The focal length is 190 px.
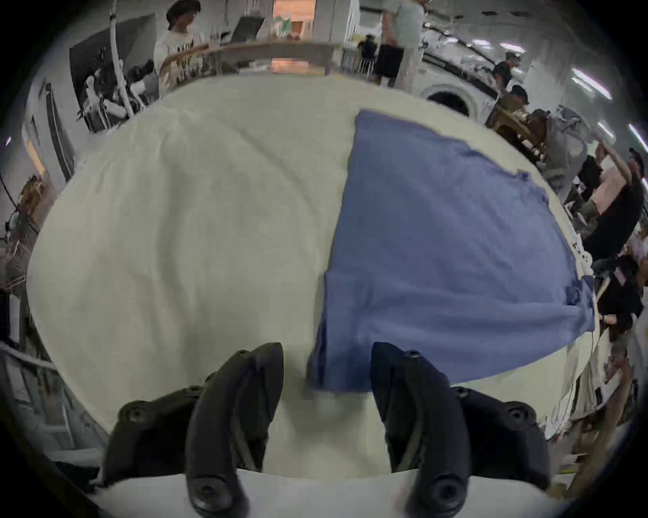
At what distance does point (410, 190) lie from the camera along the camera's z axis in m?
0.193

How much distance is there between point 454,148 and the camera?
27.7 cm

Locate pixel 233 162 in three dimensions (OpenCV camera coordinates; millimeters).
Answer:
(-102, -111, 184)

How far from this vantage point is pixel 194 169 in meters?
0.176

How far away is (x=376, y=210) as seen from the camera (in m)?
0.175

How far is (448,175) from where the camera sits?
0.727 feet

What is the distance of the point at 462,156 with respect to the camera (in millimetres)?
272

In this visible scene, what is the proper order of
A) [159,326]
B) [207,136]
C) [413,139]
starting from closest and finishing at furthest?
[159,326] → [207,136] → [413,139]

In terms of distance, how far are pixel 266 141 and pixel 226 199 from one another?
108mm

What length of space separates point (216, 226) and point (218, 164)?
90 millimetres

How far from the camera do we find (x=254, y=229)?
0.490 ft

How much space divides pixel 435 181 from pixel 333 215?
15.6cm

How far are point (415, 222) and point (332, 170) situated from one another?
10.2 cm

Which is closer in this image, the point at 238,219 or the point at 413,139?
the point at 238,219

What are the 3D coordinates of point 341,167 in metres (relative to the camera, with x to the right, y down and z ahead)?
(0.019, -0.102, 0.196)

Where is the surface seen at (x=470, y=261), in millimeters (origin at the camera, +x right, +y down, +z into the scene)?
(159, 2, 170)

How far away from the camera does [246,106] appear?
0.272 metres

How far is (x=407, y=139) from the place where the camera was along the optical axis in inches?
10.23

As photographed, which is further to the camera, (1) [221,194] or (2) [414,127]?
(2) [414,127]

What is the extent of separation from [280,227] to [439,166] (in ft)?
0.811

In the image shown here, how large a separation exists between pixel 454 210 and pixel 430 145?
0.162m

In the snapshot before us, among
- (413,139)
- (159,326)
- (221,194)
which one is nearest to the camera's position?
(159,326)

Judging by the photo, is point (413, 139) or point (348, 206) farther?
point (413, 139)
